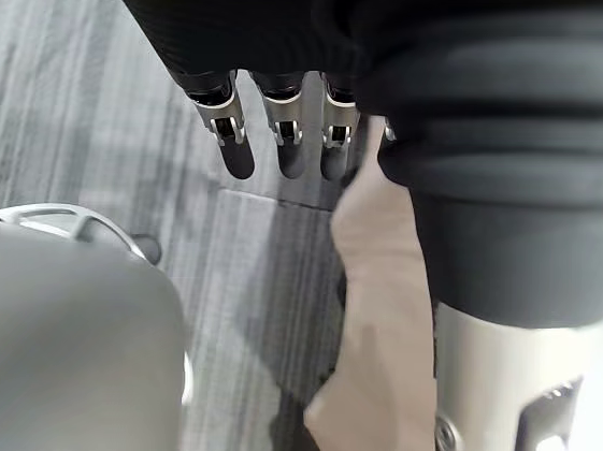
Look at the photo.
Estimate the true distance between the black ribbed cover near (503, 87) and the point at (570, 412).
~6.7 cm

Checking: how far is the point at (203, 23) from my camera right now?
~7.5 cm

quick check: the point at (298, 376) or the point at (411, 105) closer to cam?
the point at (411, 105)

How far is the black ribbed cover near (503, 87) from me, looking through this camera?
~4.8 cm

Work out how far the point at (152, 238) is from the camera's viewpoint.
~50.9 cm

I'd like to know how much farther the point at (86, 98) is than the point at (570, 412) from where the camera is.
~43.0 cm

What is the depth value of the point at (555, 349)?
~5.9 cm

